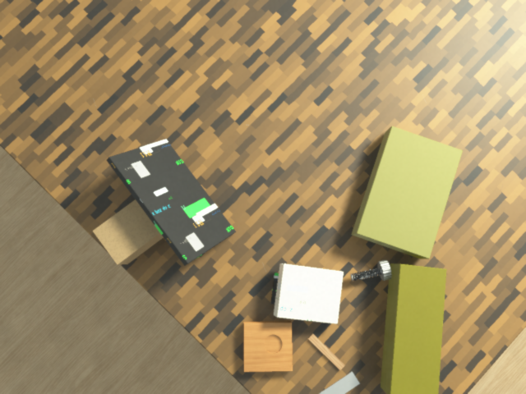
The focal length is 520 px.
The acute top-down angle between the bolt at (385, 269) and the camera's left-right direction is 12 degrees.
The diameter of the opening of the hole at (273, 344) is 3 cm.
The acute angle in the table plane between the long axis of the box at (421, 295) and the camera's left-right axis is 84 degrees.
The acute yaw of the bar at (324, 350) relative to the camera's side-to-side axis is 44 degrees.
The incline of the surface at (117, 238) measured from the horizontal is 0 degrees.
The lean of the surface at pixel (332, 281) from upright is 79 degrees.
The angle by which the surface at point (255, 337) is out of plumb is 90 degrees.
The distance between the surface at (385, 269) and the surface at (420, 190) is 13 cm.
